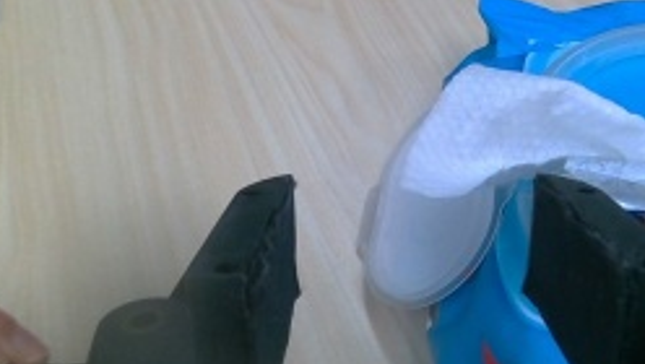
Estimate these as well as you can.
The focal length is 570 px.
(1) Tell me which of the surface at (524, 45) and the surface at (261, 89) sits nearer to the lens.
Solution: surface at (524, 45)
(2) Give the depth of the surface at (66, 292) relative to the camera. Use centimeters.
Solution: 24.2
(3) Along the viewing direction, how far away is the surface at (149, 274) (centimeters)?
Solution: 24.1
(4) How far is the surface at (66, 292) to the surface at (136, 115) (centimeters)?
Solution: 9.2
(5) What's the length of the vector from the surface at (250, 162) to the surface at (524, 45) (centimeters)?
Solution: 13.0
